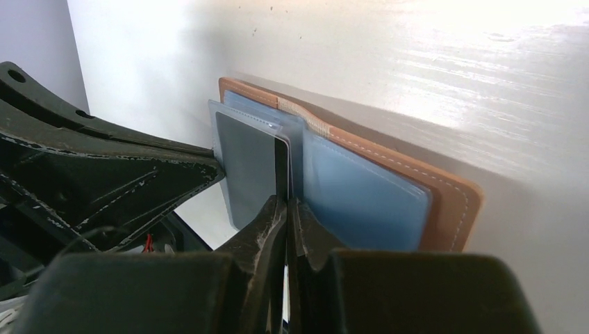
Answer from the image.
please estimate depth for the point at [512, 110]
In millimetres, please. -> 93 mm
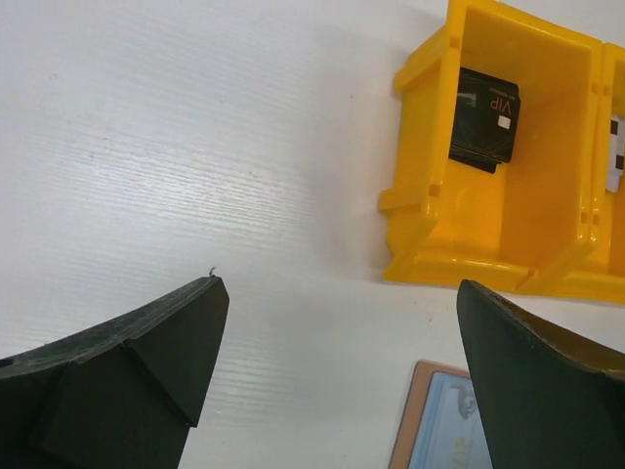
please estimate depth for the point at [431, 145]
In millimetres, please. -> 240 mm
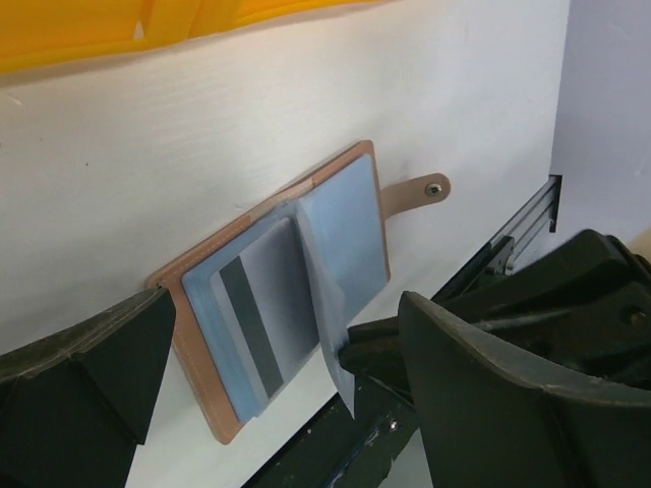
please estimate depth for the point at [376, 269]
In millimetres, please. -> 298 mm
